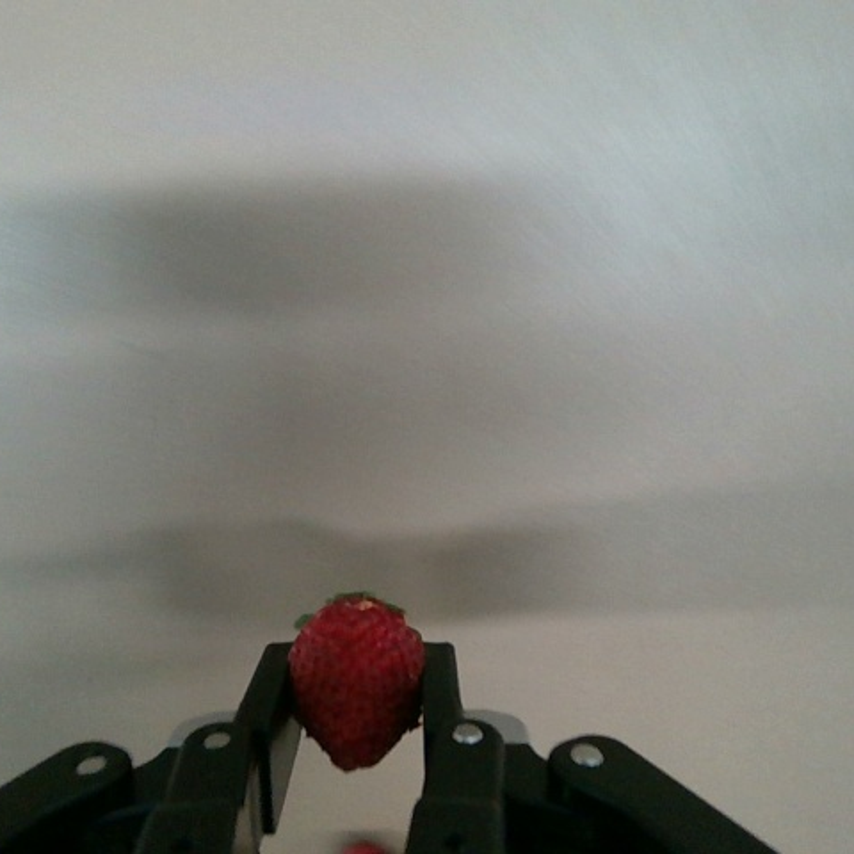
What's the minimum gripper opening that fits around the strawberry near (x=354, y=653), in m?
about 0.027 m
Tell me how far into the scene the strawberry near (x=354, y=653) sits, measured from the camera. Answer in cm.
about 13.9 cm
